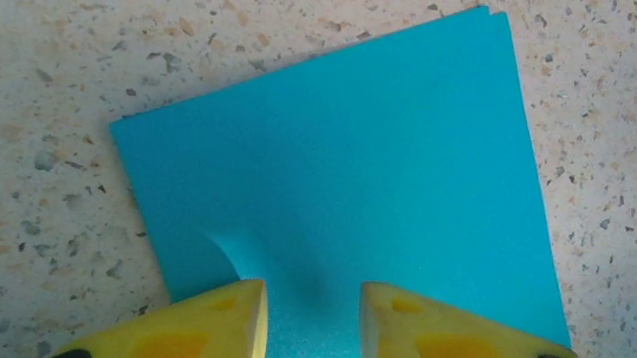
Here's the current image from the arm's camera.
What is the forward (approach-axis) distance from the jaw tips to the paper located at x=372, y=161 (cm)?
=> ~2.4 cm
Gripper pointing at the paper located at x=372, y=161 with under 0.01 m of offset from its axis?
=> no
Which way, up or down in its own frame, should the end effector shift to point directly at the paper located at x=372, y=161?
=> up
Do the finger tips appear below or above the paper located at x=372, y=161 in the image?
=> below
